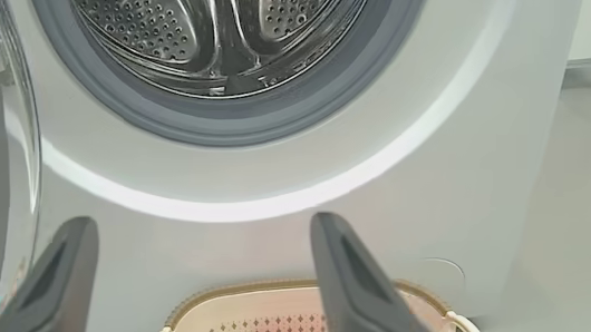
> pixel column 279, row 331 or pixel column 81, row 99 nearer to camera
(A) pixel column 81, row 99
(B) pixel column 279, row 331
(A)
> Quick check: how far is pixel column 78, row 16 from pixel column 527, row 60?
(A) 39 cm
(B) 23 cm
(A)
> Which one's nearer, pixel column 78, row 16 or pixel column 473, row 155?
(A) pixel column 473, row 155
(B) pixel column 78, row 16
(B)
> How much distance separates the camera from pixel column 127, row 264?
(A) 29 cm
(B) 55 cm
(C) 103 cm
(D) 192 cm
(B)
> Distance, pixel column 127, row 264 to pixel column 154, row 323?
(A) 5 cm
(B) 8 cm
(B)
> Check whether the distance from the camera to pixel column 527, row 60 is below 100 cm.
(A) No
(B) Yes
(B)
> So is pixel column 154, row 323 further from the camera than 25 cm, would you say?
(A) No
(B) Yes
(B)
